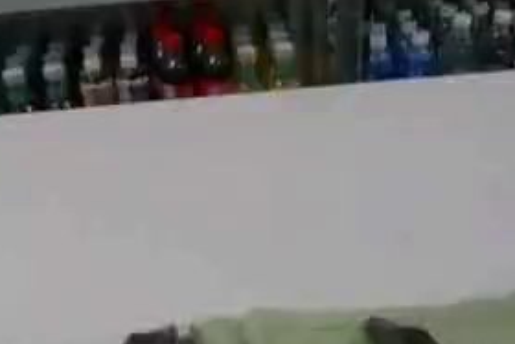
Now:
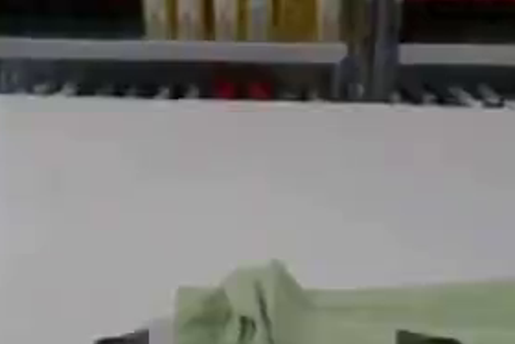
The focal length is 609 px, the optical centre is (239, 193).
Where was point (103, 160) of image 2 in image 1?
[7, 272]
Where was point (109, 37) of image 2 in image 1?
out of view
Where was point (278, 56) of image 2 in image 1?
out of view
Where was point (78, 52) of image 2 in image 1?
out of view
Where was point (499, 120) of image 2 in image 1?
out of view
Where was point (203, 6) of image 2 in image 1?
out of view
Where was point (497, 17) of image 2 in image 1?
out of view
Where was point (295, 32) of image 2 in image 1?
out of view
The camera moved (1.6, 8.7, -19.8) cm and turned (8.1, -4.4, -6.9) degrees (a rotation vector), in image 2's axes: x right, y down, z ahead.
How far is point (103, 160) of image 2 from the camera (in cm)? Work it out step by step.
Same point in image 1: (7, 272)
Lens distortion: small
Corrected for the turn = (7, 272) rotated by (-8.1, 4.4, 6.9) degrees = (41, 332)
Disparity in y = 332 - 160 = 172 px
Pixels from centre = 332 - 193 = 139 px
Depth = (focal length * move down - pixels from centre * move ahead) / disparity = (609 * 8.7 - 139 * (-19.8)) / 172 = (5298.3 - (-2752.2)) / 172 = 8050.5 / 172 = 46.8 cm
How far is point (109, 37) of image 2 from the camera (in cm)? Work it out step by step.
Same point in image 1: out of view, so can't triangulate
Depth ≈ 128.2 cm
